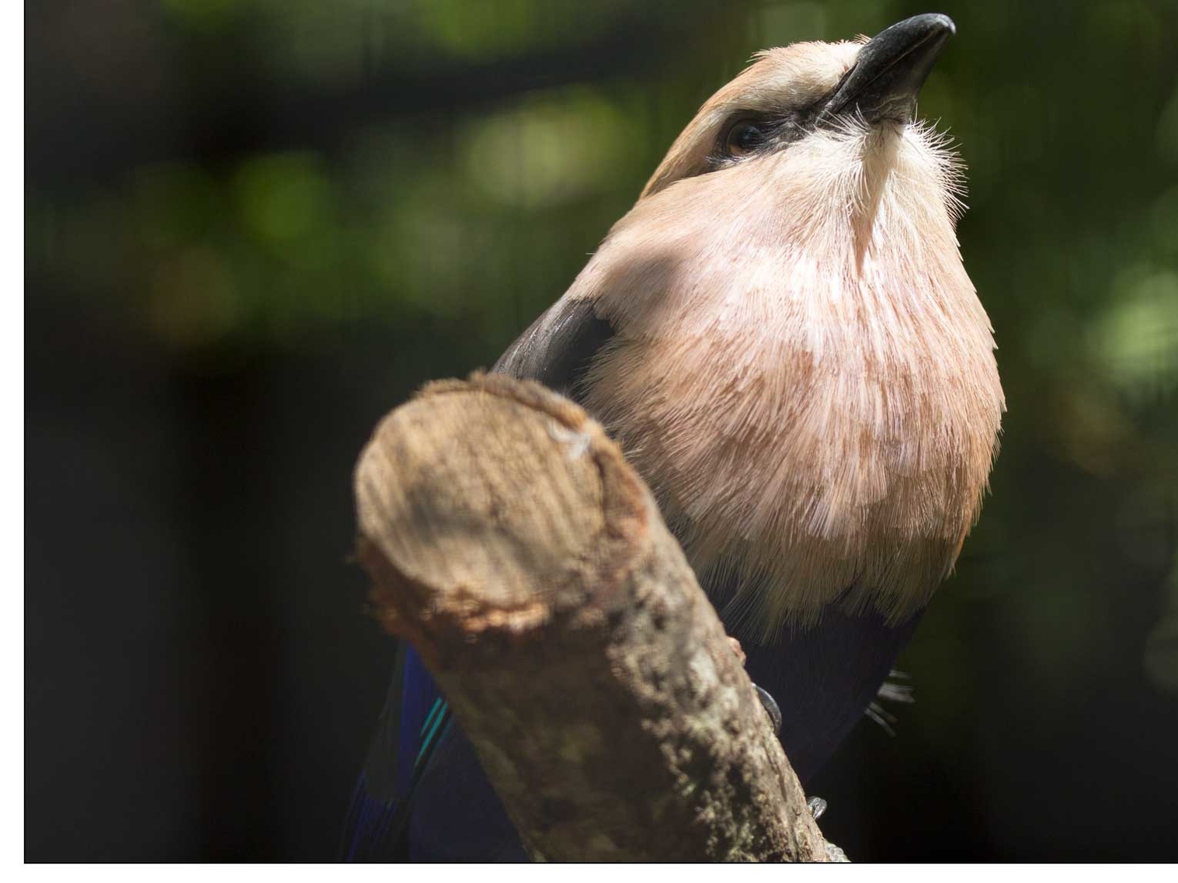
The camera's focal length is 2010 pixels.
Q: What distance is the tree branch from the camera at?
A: 0.412m
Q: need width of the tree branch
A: 0.057m
